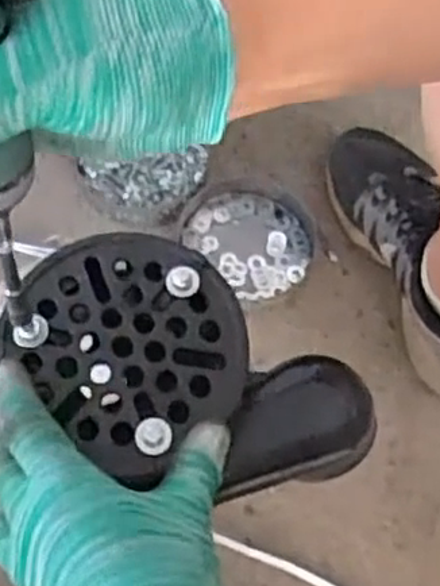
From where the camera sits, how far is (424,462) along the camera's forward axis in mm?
746

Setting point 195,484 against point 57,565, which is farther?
point 195,484

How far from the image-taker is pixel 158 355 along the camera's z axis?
448 mm

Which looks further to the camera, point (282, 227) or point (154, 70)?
point (282, 227)

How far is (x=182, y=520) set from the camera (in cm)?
36.9

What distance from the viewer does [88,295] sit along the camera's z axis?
1.508 ft

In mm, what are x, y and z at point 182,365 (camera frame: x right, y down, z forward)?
(-20, 39, 446)

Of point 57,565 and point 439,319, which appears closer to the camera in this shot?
point 57,565

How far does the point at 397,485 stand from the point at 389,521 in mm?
32

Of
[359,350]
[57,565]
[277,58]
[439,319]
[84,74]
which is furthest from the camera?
[359,350]

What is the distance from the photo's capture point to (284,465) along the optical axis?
19.02 inches

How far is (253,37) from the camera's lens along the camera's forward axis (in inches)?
11.52

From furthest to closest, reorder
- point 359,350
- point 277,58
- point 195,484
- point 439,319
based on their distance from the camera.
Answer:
point 359,350, point 439,319, point 195,484, point 277,58

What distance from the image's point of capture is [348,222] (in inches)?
31.99

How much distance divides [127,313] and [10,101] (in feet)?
0.703

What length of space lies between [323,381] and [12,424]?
0.191 m

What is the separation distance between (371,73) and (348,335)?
49.3 cm

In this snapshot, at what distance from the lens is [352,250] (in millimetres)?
814

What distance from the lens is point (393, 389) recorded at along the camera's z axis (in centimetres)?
77.2

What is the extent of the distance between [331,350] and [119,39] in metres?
0.548

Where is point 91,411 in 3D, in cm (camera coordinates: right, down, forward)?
(-6.8, 6.2, 43.5)

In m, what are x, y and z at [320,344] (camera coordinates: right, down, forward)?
(0.095, 0.049, 0.779)

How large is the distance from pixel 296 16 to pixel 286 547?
0.524 metres
